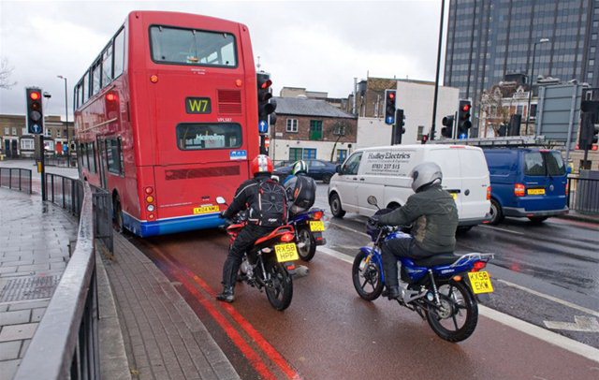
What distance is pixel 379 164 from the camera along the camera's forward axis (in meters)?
10.3

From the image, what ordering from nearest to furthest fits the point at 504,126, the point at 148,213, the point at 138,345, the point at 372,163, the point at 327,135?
1. the point at 138,345
2. the point at 148,213
3. the point at 372,163
4. the point at 504,126
5. the point at 327,135

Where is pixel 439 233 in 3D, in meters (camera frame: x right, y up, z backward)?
(1.41, -0.44, -4.25)

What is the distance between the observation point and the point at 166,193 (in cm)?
827

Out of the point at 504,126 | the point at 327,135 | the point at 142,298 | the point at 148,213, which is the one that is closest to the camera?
the point at 142,298

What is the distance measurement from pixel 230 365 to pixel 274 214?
6.20ft

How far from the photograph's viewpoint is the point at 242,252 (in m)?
5.23

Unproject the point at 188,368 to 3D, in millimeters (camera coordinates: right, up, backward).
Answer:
(-918, -1476, -3490)

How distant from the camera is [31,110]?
1313 cm

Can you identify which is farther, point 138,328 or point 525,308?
point 525,308

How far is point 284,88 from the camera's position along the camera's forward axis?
58750 mm

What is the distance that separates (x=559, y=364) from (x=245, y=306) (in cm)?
332

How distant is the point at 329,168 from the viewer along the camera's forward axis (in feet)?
94.4

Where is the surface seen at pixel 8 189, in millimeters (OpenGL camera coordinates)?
(-14140, 23, -20516)

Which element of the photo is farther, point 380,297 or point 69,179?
point 69,179

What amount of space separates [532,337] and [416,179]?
81.8 inches

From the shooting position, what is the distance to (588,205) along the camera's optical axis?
14.3 metres

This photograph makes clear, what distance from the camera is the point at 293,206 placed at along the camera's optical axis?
7305 mm

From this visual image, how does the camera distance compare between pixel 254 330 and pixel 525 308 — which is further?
pixel 525 308

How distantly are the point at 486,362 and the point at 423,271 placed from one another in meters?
0.99

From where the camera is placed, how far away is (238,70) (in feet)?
28.7

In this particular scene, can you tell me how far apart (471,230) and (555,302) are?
542 centimetres

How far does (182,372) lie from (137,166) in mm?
5380
